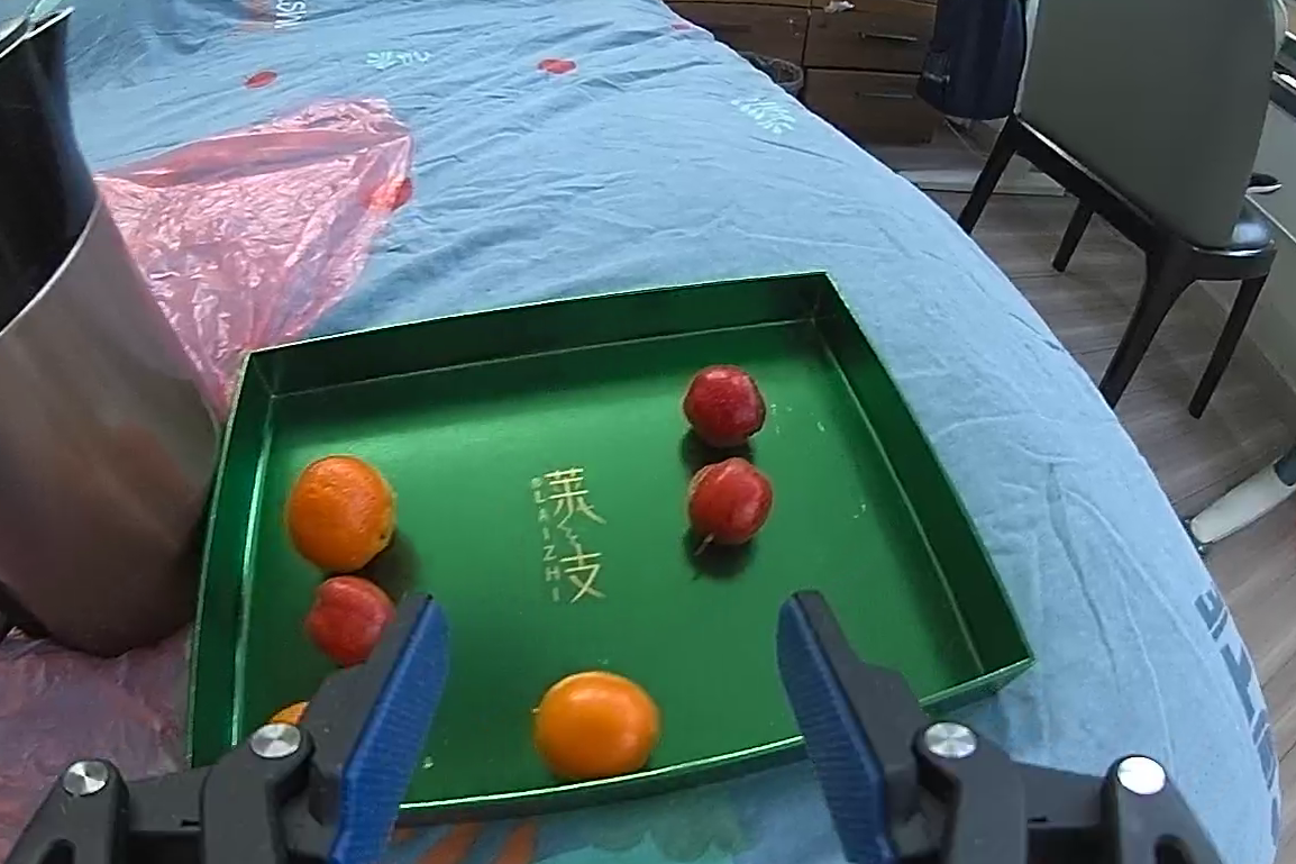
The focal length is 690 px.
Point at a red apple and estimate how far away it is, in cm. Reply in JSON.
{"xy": [722, 403], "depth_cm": 28.6}
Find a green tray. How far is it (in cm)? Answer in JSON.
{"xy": [498, 418], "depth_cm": 31.8}
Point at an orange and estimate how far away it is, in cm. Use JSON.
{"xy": [341, 505], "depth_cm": 24.3}
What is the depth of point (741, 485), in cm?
25.8
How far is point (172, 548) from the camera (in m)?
0.235
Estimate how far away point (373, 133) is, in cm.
53.0
